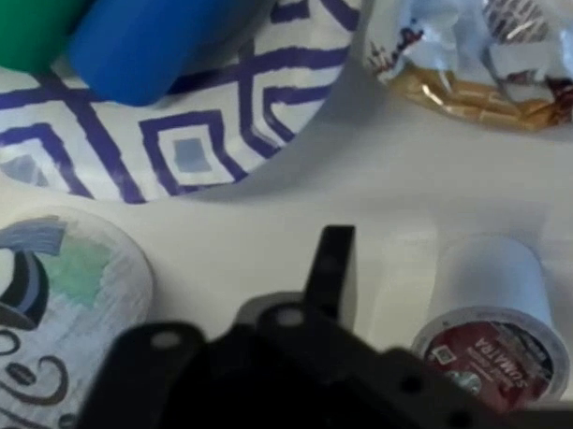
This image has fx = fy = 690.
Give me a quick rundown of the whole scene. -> A black gripper reaches in from the bottom over a white surface. A white coffee pod with a dark red Sumatra lid lies on its side at right, and a shiny packet with gold and brown markings is at the top right. At top left, green and blue objects sit on a white plate with a purple-blue geometric pattern, and below it is a round, light-colored item with dark curly artwork.
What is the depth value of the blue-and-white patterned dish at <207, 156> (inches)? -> 7.8
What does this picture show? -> A close-up from above a white surface, with a black gripper near a Sumatra coffee pod, a patterned plate holding blue and green objects, a shiny packet and a round decorated item.
